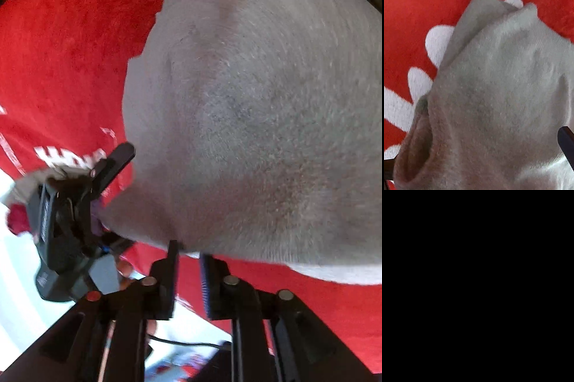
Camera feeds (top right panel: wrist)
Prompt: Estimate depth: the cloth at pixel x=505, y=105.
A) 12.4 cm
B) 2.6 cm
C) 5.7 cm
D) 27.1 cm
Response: A

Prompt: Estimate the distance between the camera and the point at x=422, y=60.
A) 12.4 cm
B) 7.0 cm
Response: A

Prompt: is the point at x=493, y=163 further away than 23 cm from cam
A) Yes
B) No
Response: B

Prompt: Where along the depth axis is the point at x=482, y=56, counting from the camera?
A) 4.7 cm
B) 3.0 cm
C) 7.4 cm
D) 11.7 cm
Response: D

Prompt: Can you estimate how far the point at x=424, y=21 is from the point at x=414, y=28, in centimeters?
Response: 1.3 cm

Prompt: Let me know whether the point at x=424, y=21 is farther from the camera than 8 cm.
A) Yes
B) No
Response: A

